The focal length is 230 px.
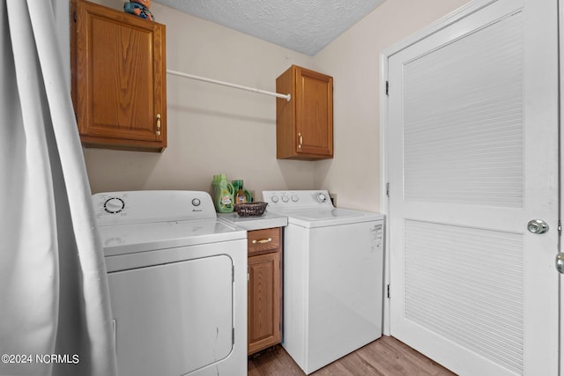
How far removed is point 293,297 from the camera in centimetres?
153

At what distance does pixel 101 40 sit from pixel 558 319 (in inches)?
107

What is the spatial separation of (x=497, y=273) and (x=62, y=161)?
75.1 inches

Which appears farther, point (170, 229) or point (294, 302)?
point (294, 302)

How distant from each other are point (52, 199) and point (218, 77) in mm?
1774

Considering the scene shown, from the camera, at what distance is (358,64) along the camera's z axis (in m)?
1.99

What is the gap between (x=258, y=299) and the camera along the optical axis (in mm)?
1485

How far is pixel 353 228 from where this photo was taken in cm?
158

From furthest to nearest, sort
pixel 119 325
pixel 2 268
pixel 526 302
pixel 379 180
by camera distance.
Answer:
pixel 379 180
pixel 526 302
pixel 119 325
pixel 2 268

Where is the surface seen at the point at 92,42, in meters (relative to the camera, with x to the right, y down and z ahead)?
(-1.08, -0.82, 1.30)

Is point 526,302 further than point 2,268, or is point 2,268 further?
point 526,302

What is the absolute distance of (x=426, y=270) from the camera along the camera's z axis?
154cm

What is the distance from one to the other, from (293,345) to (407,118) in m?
1.75

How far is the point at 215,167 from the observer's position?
6.67ft

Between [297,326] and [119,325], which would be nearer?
[119,325]

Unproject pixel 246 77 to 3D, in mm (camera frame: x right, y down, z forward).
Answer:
(-339, -1046, 2176)

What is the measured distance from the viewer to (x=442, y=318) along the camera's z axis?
1462mm

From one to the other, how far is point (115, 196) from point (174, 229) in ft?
1.68

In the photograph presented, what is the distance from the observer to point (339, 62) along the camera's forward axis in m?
2.18

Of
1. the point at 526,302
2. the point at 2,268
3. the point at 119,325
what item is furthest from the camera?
the point at 526,302

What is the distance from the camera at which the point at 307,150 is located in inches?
83.6

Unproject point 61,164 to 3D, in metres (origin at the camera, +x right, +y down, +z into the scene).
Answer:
(-0.60, -0.06, 0.62)

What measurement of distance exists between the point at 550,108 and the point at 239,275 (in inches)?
65.6
